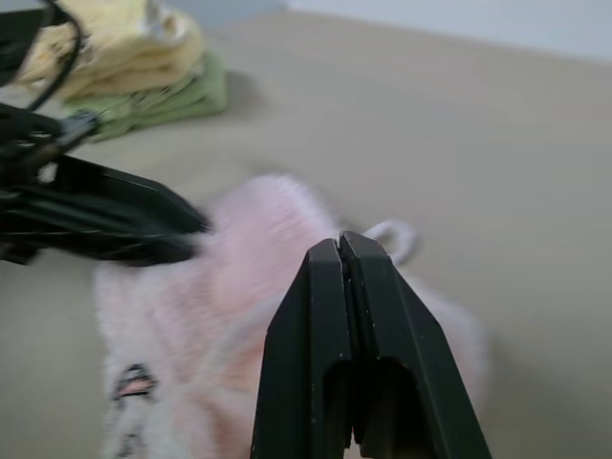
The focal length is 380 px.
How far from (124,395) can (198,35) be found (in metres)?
0.35

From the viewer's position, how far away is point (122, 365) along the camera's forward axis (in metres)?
0.14

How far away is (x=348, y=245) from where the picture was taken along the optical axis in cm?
8.5

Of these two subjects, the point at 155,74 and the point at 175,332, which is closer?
the point at 175,332

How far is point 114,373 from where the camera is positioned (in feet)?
0.47

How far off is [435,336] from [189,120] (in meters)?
0.37

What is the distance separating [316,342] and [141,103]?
345mm

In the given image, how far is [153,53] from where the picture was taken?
1.028 feet

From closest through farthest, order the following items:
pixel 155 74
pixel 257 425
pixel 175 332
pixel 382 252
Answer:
pixel 257 425 < pixel 382 252 < pixel 175 332 < pixel 155 74

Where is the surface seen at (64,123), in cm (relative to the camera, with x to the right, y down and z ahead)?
(-9.9, -4.4, 15.5)

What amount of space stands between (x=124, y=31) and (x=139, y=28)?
15mm

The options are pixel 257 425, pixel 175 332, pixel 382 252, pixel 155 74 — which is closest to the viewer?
pixel 257 425

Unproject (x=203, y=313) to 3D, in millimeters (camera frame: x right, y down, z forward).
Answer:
(-37, 32, 143)

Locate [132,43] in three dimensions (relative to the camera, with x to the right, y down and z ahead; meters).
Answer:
(-0.141, -0.155, 0.310)

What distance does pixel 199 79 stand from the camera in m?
0.35

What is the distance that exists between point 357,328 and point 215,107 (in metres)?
0.35

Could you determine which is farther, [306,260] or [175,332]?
[175,332]

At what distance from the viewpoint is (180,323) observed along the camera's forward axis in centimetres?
14.4

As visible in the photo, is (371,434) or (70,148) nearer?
(371,434)

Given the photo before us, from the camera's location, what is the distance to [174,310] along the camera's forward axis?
0.15 metres

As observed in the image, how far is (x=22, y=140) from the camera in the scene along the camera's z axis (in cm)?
14.1

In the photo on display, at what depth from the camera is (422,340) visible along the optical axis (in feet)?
0.20
